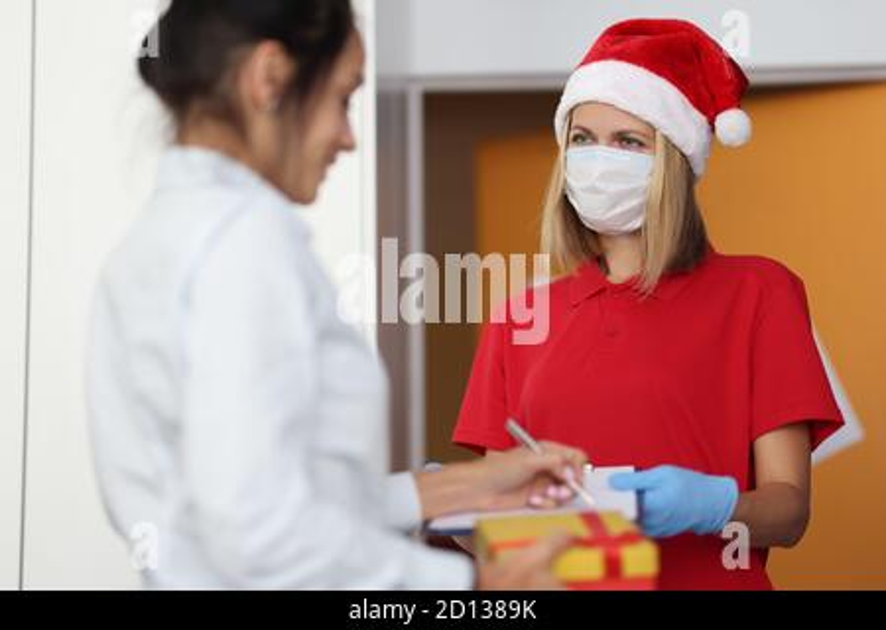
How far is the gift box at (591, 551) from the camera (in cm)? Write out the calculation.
Edge pixels: (476, 549), (658, 549)
Real size ≈ 17.5 cm
Size in the image = 658 - 476 = 182 px
Focal length ≈ 2060 px
Depth = focal length * real size / size in the image = 2060 * 17.5 / 182 = 198.1 cm
